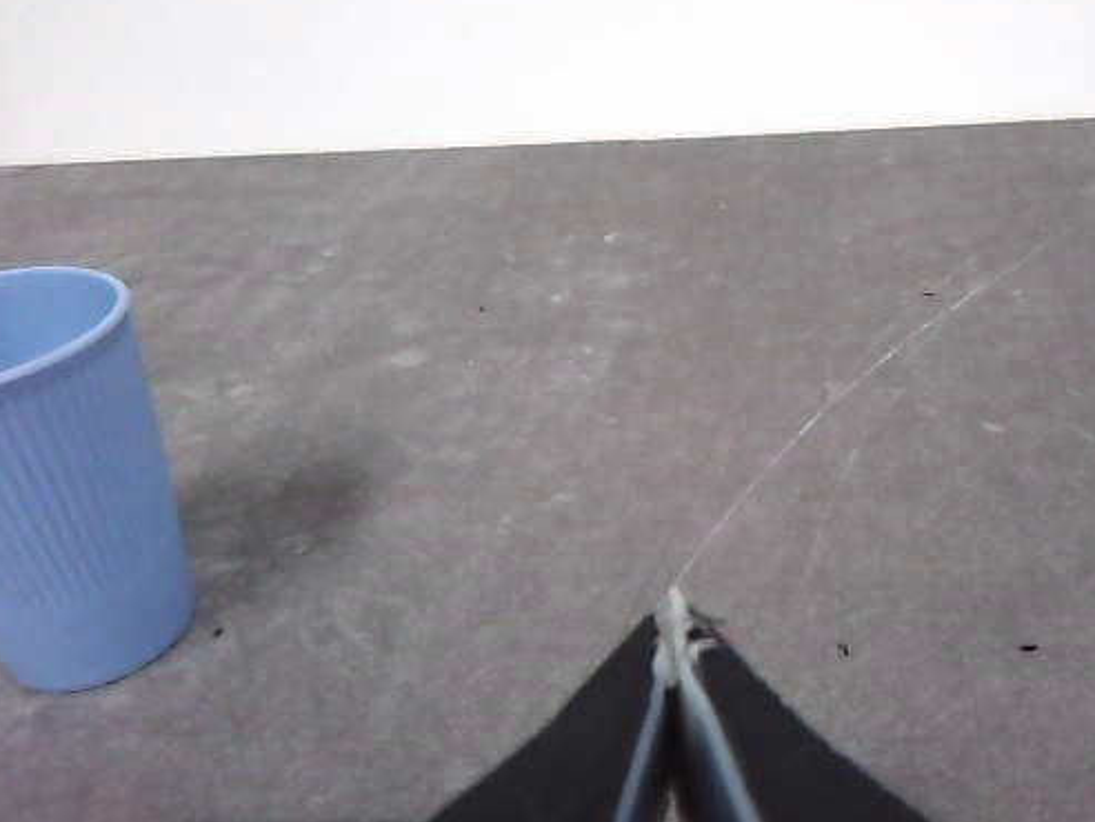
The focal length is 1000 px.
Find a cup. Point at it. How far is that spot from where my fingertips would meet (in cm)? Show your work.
Where the fingertips would meet: pixel (674, 638), depth ~ 13.4 cm
Cup: pixel (67, 565), depth ~ 27.2 cm
Forward = object depth - fingertip depth = 27.2 - 13.4 = 13.8 cm
Right of the fingertips ~ -16.4 cm
Down from the fingertips ~ 0.6 cm
Straight-line distance = sqrt(forward**2 + right**2 + down**2) = sqrt(13.8**2 + (-16.4)**2 + 0.6**2) = 21.4 cm
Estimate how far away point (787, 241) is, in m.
0.561
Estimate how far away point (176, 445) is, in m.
0.416
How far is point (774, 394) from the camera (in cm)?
42.0
